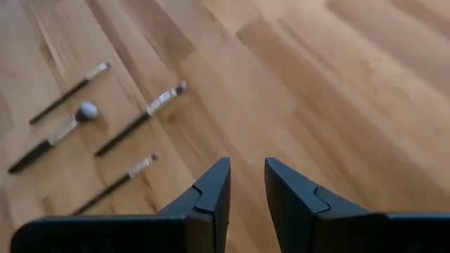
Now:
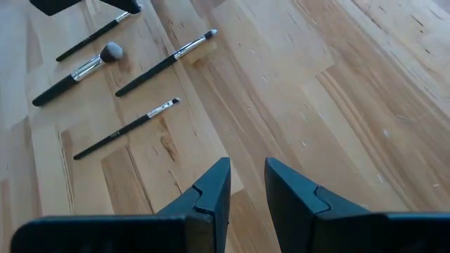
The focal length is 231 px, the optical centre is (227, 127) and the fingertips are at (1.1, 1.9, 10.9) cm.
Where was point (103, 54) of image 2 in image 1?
[77, 114]
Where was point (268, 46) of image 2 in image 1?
[236, 95]
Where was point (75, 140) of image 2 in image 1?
[57, 206]
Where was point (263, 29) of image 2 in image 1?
[229, 79]
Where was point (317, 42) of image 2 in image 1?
[279, 87]
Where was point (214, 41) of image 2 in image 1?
[185, 94]
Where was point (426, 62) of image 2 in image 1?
[376, 99]
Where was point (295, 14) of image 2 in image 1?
[256, 62]
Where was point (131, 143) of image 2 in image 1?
[116, 205]
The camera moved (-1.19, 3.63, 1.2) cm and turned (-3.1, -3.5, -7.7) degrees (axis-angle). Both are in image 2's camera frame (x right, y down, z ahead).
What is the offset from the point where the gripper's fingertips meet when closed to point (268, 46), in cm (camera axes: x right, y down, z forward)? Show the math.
Same point in image 1: (236, 95)
Lens distortion: small
Without the rotation = (236, 95) rotated by (3.1, 3.5, 7.7) degrees = (255, 84)
Shift in y = 84 - 46 = 38 px
Pixels from centre = 84 - 127 = -43 px
Depth = (focal length · move down - pixels from centre · move ahead) / shift = (231 · 3.63 - (-43) · 1.2) / 38 = (838.53 - (-51.6)) / 38 = 890.13 / 38 = 23.4 cm
Right of the camera = (x - centre x) · depth / focal length = (268 - 227) · 23.4 / 231 = 4.2 cm
Down from the camera = (y - centre y) · depth / focal length = (46 - 127) · 23.4 / 231 = -8.2 cm
Offset = (right, down, depth) - fingertips = (4.2, -8.2, 23.4) - (1.1, 1.9, 10.9) = (3.1, -10.1, 12.5) cm
Between the fingers? no
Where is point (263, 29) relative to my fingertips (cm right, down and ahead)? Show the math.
Same point in image 1: (229, 79)
Lens distortion: small
Without the rotation = (229, 79) rotated by (3.1, 3.5, 7.7) degrees = (251, 67)
Shift in y = 67 - 29 = 38 px
Pixels from centre = 67 - 127 = -60 px
Depth = (focal length · move down - pixels from centre · move ahead) / shift = (231 · 3.63 - (-60) · 1.2) / 38 = (838.53 - (-72)) / 38 = 910.53 / 38 = 24.0 cm
Right of the camera = (x - centre x) · depth / focal length = (263 - 227) · 24.0 / 231 = 3.7 cm
Down from the camera = (y - centre y) · depth / focal length = (29 - 127) · 24.0 / 231 = -10.2 cm
Offset = (right, down, depth) - fingertips = (3.7, -10.2, 24.0) - (1.1, 1.9, 10.9) = (2.6, -12.1, 13.1) cm
Between the fingers? no
